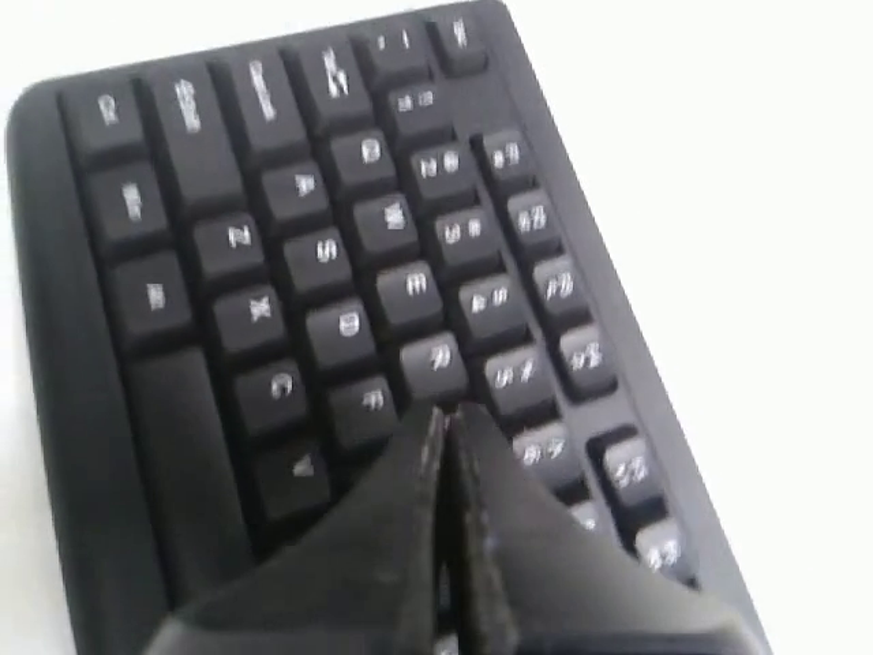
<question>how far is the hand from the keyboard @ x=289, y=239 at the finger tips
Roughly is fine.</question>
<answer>Approx. 8 centimetres.</answer>
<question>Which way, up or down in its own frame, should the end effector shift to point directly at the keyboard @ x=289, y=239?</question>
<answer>Up.</answer>
